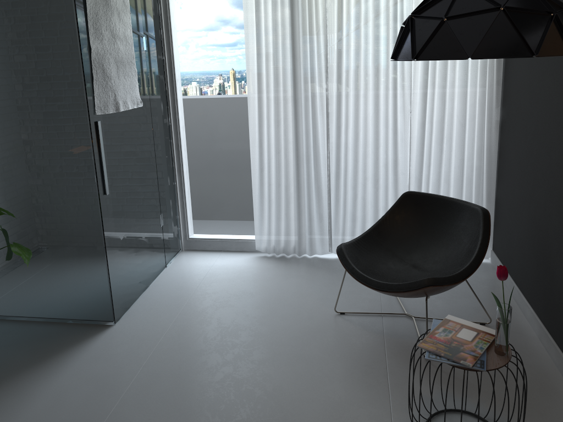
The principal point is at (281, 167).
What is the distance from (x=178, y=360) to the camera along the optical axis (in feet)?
8.71

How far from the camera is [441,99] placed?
3.49 metres

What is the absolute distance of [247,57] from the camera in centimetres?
366

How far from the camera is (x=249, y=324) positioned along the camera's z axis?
2.98 meters

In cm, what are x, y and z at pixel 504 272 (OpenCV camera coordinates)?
(84, 40, 183)

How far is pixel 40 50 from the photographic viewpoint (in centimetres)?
270

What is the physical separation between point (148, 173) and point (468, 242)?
221 centimetres

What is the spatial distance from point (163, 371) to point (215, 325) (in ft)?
1.62

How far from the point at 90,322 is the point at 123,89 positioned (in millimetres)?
1491

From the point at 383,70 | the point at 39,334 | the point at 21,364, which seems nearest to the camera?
the point at 21,364

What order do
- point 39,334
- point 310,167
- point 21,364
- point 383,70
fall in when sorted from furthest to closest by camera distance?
1. point 310,167
2. point 383,70
3. point 39,334
4. point 21,364

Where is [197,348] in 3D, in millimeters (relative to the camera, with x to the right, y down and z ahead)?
(-479, 1027, 2755)

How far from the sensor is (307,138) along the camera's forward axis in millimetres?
3720

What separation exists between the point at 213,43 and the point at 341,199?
1.58 meters

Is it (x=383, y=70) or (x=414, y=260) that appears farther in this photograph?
(x=383, y=70)

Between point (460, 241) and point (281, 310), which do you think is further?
point (281, 310)

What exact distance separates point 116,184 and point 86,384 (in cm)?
115

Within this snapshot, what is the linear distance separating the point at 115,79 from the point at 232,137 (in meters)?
1.16

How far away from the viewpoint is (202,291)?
343 cm

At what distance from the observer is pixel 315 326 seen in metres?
2.94

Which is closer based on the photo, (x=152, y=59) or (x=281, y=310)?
(x=281, y=310)

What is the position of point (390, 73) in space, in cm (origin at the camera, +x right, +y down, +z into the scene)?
(79, -69, 356)

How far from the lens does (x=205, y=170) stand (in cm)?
405
